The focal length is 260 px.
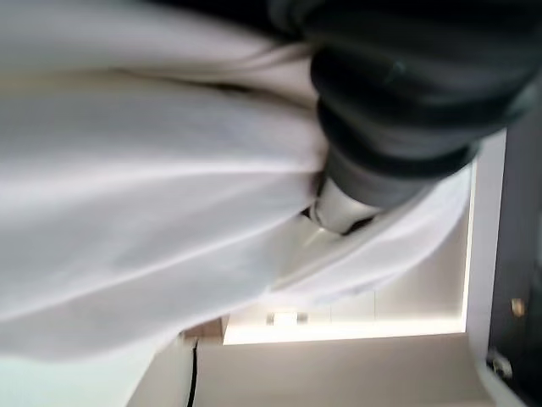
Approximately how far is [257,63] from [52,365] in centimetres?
19.3

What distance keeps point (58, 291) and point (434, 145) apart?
0.500 feet

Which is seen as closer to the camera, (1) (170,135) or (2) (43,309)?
(1) (170,135)

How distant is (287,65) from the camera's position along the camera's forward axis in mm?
89

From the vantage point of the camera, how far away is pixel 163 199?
109mm

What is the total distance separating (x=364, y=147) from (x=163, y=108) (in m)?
0.071

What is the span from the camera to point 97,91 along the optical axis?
0.089 meters

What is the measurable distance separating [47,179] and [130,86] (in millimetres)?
41

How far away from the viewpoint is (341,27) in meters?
0.062

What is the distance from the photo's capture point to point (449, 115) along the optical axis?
0.070 m

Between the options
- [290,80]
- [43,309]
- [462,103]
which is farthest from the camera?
[43,309]

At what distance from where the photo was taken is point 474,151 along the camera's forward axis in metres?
0.093

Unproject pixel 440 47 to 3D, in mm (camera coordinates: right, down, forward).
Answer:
(34, -35, 55)

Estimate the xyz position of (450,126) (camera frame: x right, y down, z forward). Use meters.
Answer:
(0.047, -0.025, 0.072)

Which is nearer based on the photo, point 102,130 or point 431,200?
point 102,130

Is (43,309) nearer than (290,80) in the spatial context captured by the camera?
No

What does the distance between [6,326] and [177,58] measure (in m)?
0.147

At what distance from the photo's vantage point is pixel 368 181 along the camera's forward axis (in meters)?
0.103

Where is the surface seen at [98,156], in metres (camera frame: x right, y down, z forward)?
(-0.060, -0.021, 0.090)

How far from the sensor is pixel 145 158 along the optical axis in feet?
0.310

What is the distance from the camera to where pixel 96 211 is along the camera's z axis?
10.3 cm

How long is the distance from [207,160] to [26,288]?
89 mm

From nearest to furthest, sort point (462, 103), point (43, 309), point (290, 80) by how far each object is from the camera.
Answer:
1. point (462, 103)
2. point (290, 80)
3. point (43, 309)
